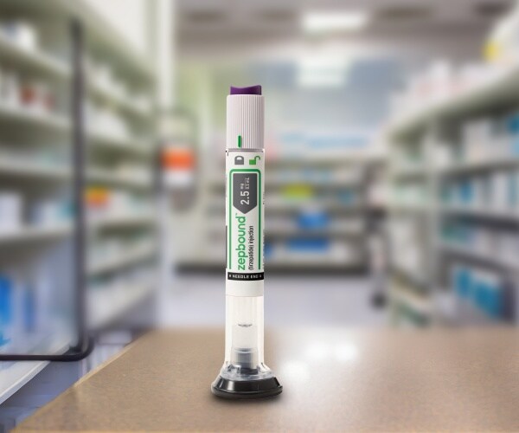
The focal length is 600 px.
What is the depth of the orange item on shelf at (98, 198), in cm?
473.0
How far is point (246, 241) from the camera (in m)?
0.591
